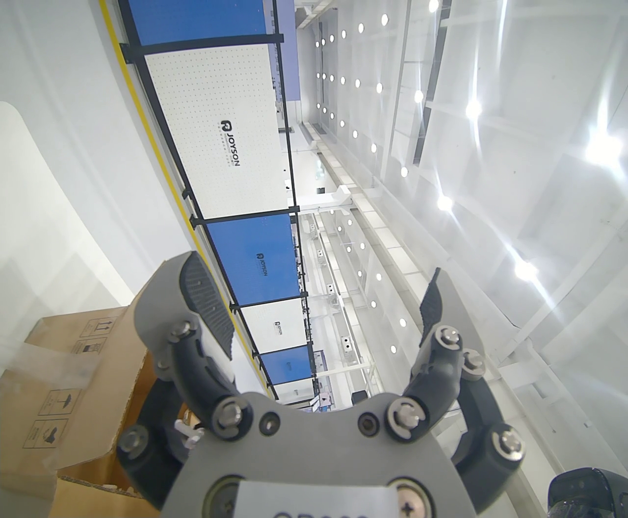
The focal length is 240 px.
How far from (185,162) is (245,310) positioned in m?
2.302

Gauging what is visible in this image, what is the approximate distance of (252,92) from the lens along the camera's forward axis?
199.0 cm

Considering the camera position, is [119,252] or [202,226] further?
[202,226]

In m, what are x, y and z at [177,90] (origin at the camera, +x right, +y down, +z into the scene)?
(-1.186, -1.417, 1.873)

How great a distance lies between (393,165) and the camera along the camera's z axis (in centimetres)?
474.2

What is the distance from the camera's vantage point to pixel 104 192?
1.354 metres

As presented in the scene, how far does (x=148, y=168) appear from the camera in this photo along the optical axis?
6.137 feet

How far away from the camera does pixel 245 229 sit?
9.267ft

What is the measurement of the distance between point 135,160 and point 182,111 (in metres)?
0.643

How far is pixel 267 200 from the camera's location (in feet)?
8.706

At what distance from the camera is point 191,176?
2333 mm

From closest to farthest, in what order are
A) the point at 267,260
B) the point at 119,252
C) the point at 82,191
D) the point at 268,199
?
the point at 82,191 < the point at 119,252 < the point at 268,199 < the point at 267,260

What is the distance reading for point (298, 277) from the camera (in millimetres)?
3480

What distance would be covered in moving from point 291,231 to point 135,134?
1752 millimetres

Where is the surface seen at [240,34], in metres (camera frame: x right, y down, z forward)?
(-0.614, -1.753, 1.718)

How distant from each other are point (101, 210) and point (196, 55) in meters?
1.429

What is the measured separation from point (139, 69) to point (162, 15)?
43.4cm

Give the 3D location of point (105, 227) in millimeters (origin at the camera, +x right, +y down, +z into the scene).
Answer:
(-1267, -185, 1329)

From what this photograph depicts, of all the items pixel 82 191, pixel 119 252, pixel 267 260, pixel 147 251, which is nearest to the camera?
pixel 82 191

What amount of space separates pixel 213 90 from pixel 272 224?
1420 mm

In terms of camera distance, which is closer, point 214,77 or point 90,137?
point 90,137

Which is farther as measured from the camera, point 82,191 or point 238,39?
point 238,39

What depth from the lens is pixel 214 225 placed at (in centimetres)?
272.0
